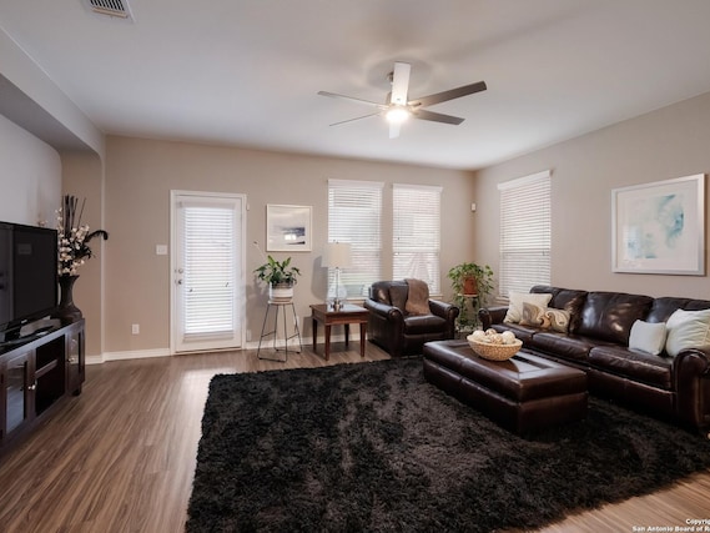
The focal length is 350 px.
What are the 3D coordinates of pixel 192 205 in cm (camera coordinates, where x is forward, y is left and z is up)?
(451, 216, 81)

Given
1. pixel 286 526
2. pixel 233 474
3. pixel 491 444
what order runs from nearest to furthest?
1. pixel 286 526
2. pixel 233 474
3. pixel 491 444

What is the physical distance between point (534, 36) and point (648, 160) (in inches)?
91.5

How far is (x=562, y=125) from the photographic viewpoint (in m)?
4.15

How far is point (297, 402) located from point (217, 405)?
0.68 metres

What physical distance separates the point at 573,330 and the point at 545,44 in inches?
118

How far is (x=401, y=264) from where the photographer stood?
18.8 feet

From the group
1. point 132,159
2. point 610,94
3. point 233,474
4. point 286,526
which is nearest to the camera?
point 286,526

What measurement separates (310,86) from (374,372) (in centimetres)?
292

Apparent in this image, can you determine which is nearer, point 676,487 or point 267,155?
point 676,487

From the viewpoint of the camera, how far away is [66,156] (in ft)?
12.7

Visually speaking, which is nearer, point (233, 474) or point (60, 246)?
point (233, 474)

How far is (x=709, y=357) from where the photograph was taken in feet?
8.18

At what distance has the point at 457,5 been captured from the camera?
2120mm

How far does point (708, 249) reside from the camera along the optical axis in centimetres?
335

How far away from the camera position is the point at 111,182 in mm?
4166

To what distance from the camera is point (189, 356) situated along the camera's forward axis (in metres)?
4.42

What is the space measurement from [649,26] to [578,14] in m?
0.56

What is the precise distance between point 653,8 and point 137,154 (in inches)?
197

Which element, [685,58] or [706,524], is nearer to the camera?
[706,524]

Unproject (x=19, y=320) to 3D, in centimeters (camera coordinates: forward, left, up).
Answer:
(238, 241, -39)

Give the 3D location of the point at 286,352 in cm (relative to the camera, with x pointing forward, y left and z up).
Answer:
(461, 93, -115)

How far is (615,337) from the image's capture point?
142 inches
